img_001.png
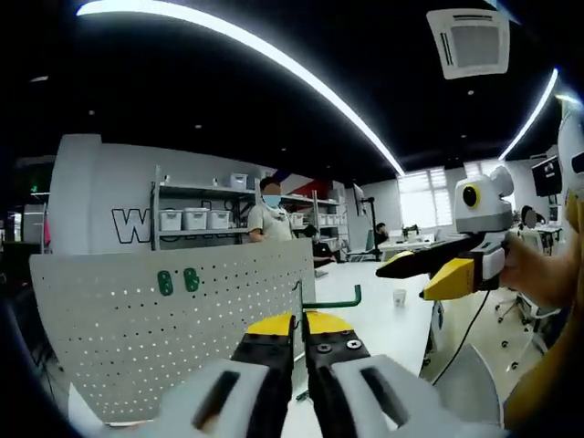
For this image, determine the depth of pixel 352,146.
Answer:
12.0 ft.
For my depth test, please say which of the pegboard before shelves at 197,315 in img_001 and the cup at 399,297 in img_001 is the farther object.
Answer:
The cup.
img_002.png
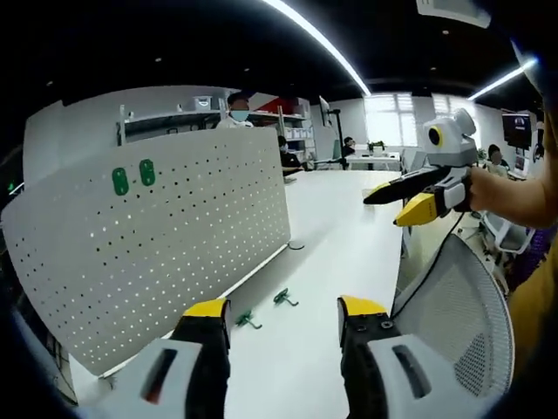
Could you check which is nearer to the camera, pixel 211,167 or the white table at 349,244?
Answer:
Pixel 211,167.
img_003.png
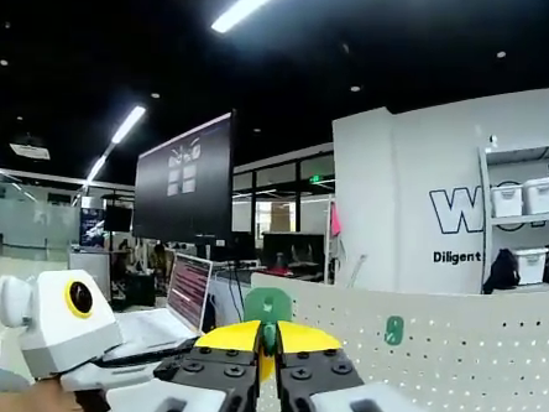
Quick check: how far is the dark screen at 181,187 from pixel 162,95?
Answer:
7.5 ft.
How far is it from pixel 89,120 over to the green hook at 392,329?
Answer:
13.0 ft.
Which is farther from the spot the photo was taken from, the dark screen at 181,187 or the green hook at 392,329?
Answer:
The dark screen.
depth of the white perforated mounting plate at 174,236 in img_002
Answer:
1.0 ft.
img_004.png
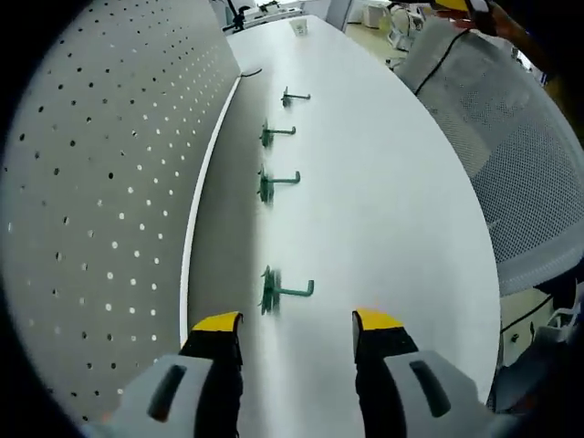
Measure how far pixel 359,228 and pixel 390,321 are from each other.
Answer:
0.3 ft.
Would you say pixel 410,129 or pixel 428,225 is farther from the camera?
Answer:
Pixel 410,129.
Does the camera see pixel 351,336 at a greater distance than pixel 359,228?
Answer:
No.
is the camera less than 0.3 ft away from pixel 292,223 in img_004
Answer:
No.
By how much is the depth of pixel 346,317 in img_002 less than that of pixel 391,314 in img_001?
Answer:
2.0 ft.
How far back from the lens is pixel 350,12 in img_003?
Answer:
4.9 ft.
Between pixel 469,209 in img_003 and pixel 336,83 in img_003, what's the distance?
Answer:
6.2 ft.
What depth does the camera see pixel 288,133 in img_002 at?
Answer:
12.6 ft.
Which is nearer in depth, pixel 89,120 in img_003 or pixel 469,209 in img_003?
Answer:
Pixel 469,209 in img_003.
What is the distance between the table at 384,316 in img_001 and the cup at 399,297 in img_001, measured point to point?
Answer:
0.4 ft.
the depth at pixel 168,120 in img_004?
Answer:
0.5 ft.
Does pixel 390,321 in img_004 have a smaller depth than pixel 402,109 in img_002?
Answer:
Yes.
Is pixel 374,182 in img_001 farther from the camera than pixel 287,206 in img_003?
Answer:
Yes.
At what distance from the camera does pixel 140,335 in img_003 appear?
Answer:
2.2 ft.
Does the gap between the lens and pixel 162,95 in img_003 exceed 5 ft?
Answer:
Yes.
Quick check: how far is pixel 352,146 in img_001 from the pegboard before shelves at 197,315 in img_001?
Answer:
13.2 ft.
